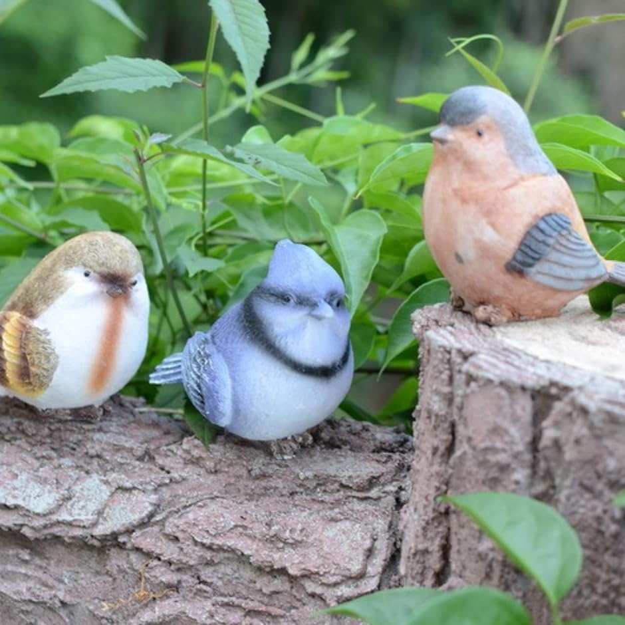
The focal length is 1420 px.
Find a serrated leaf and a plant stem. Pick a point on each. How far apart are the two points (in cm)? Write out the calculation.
Serrated leaf: pixel (118, 77), depth ≈ 61.9 cm
Plant stem: pixel (205, 124), depth ≈ 66.1 cm
Difference across the image ≈ 3.8 cm
Depth difference = 66.1 − 61.9 = 4.2 cm
Total distance = √(difference across the image² + depth difference²) = √(3.8² + 4.2²) = 5.7 cm
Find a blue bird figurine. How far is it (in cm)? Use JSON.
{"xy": [271, 352], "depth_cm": 62.1}
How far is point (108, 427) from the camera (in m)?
0.684
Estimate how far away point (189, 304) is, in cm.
77.6
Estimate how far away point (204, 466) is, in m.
0.652
